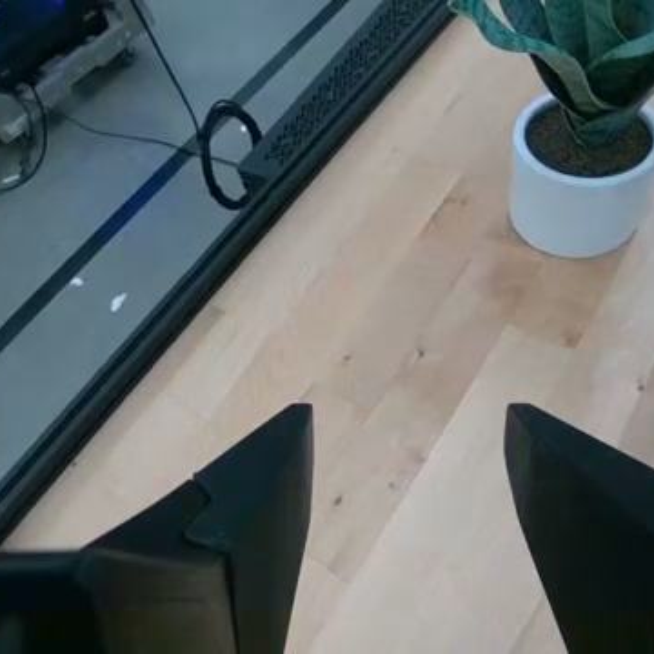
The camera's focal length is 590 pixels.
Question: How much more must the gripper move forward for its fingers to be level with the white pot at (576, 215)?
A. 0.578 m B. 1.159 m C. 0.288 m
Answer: C. 0.288 m

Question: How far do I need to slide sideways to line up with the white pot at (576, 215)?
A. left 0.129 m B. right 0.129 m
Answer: B. right 0.129 m

